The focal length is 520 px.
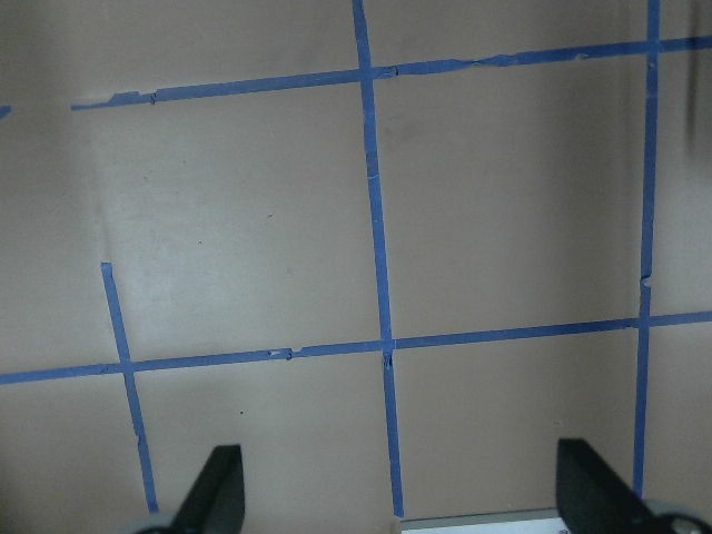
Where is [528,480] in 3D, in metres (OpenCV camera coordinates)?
(0.171, 0.213, 0.517)

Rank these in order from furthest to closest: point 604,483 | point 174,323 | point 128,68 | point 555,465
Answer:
point 555,465 → point 174,323 → point 128,68 → point 604,483

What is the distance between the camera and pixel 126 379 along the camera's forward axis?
0.49 meters

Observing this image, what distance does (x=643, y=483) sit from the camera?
1.699 ft

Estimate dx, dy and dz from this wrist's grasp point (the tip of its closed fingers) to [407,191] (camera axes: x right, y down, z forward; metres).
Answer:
(0.031, -0.123, 0.292)

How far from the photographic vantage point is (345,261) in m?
0.47

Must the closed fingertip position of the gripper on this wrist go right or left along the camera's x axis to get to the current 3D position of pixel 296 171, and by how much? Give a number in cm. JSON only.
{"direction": "left", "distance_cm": 6.5}

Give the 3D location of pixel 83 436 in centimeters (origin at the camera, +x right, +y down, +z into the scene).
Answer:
(-26.9, 16.6, 50.6)

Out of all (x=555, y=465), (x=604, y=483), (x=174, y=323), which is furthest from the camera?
(x=555, y=465)

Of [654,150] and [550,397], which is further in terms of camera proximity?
[550,397]

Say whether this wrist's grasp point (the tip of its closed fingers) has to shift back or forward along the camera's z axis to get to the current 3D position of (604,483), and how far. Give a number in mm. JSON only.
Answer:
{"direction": "back", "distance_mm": 42}

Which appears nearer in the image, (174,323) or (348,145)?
(348,145)

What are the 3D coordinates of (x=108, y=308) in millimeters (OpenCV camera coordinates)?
(-230, 38, 476)

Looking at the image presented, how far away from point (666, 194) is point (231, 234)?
384 mm

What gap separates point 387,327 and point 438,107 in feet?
0.66

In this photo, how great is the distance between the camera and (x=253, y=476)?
1.693 ft

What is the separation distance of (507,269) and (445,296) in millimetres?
61

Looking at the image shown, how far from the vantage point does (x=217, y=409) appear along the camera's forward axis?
49.9cm

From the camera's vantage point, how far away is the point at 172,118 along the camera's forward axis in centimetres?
43.8

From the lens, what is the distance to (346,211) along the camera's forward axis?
0.46 metres

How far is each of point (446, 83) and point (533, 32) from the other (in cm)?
8.0

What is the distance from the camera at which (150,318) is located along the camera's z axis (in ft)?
1.57

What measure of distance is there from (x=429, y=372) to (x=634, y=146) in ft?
0.88

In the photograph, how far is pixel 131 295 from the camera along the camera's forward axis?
473 mm

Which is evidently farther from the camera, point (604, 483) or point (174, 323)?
point (174, 323)

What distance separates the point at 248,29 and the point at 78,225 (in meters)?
0.23

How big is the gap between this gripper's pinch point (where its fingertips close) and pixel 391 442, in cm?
36.6
